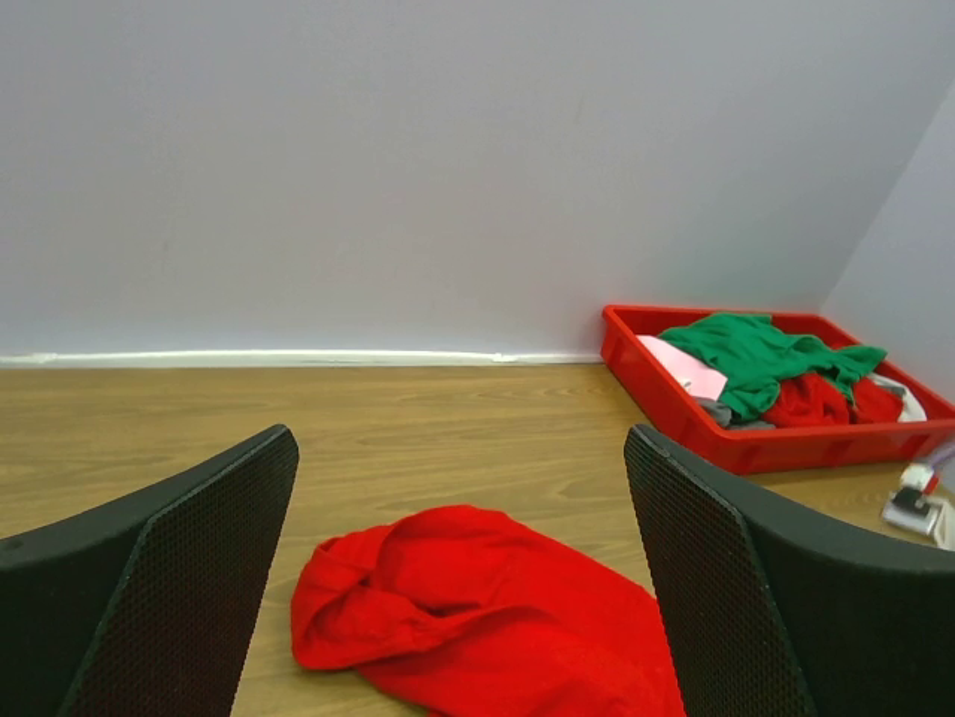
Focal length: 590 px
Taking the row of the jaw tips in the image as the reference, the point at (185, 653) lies below it.
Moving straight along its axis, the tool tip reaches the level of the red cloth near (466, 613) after 6 cm.
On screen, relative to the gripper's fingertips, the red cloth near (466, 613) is lower.
